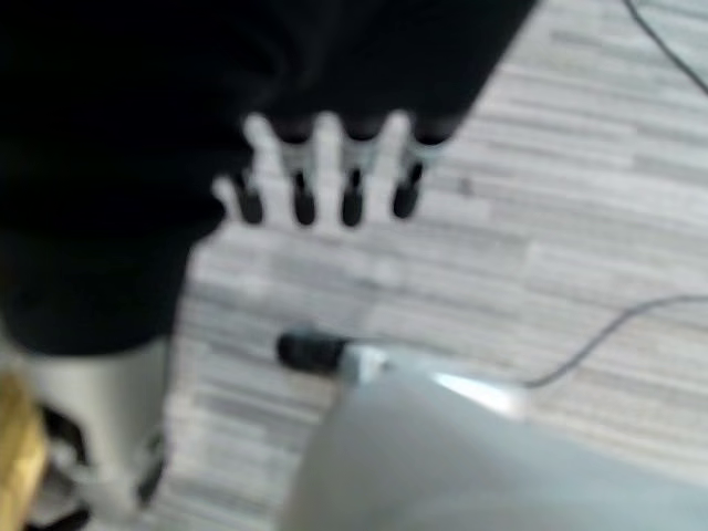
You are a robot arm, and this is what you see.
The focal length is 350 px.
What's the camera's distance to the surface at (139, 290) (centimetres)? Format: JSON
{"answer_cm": 7.7}
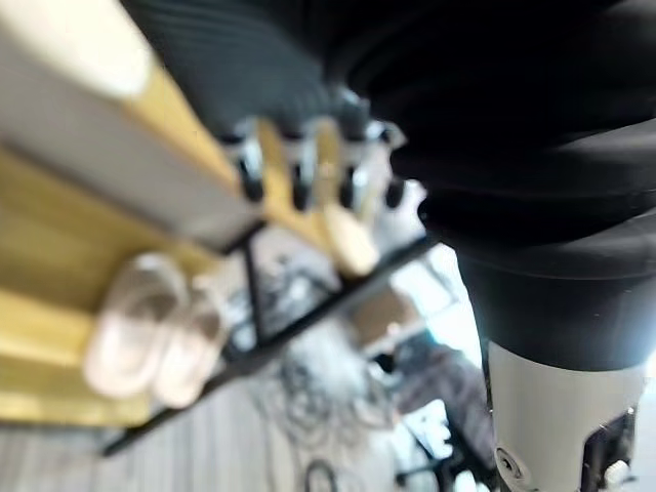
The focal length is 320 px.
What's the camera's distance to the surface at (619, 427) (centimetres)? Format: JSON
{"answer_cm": 9.0}
